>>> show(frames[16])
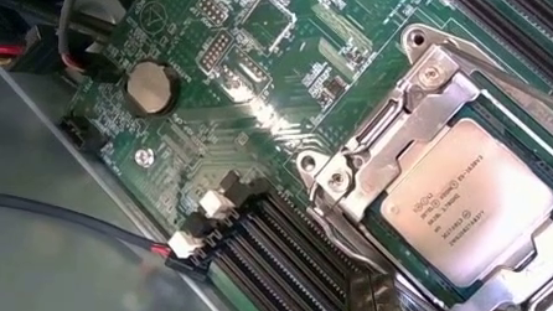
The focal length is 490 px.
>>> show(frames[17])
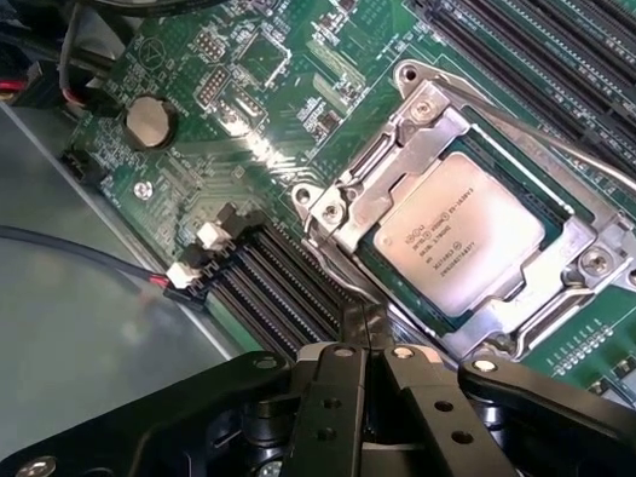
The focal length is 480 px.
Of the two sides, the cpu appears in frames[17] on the right.
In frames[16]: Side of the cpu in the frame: right.
